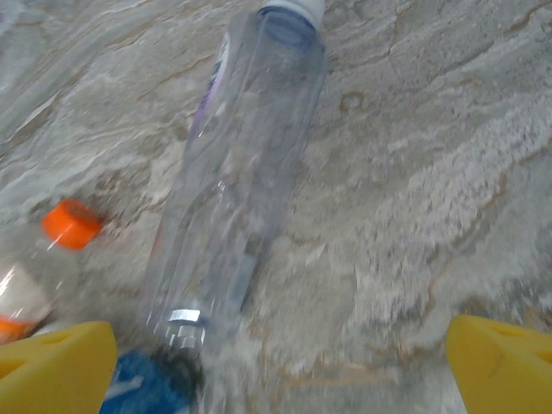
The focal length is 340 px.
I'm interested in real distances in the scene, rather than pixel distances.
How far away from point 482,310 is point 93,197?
24.9 cm

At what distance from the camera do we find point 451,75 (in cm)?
17.0

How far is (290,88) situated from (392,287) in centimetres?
12.6

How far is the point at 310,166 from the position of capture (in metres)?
0.189

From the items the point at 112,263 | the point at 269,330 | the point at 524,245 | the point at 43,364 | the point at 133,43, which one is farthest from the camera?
the point at 133,43

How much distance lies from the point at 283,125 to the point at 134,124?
11.4 centimetres

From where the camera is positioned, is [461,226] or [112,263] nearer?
[461,226]

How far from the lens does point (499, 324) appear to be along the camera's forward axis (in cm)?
8.3

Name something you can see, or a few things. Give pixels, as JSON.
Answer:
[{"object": "clear bottle", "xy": [246, 172]}]

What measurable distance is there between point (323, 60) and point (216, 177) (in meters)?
0.094

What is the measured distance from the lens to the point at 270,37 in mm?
158

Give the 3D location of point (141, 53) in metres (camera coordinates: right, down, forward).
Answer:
(-0.101, -0.115, 0.249)

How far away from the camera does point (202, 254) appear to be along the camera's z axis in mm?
204

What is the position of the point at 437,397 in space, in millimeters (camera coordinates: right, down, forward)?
(72, 86, 150)

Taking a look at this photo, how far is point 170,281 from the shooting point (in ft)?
0.686

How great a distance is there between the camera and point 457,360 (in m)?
0.089

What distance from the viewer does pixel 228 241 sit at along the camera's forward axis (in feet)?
0.654

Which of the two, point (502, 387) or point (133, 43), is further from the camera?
point (133, 43)
